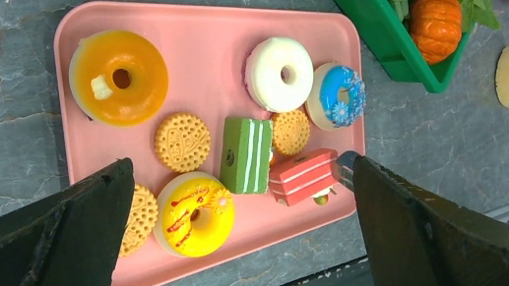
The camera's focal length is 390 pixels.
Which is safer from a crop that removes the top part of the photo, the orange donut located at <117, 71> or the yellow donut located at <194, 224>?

The yellow donut

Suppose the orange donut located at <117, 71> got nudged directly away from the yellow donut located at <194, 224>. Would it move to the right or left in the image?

Left

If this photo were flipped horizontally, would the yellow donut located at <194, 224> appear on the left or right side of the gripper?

Right

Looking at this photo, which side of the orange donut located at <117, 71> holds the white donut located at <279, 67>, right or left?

Right

